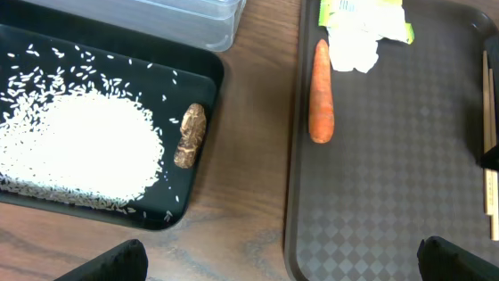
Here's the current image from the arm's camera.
Relative to my fingers, the orange carrot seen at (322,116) is on my right.
Relative to my fingers, the black tray seen at (30,24) is on my left.
As shown by the wrist cam, the gripper reaches the black tray seen at (30,24) in aim by moving up.
The orange carrot lies ahead of the gripper tips, along the gripper axis, by 23.0 centimeters.
